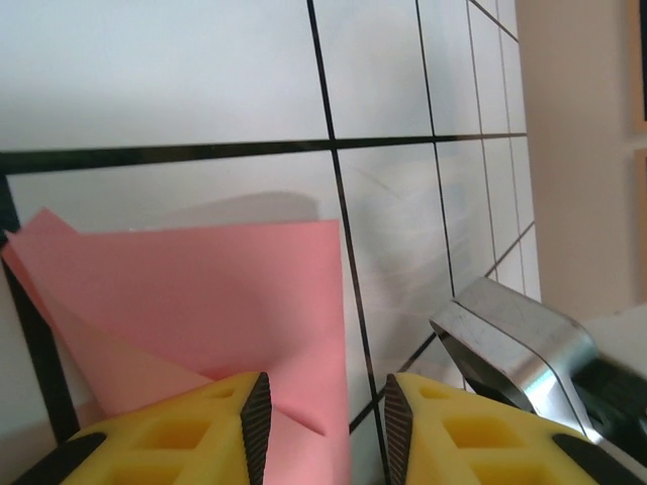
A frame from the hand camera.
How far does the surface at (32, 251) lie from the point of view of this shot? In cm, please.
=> Approximately 6.9 centimetres.
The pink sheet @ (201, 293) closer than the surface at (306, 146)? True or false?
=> True.
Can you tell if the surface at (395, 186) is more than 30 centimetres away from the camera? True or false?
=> False.
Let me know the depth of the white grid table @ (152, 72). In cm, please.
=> Approximately 8.9 centimetres.
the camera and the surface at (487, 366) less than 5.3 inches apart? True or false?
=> True.
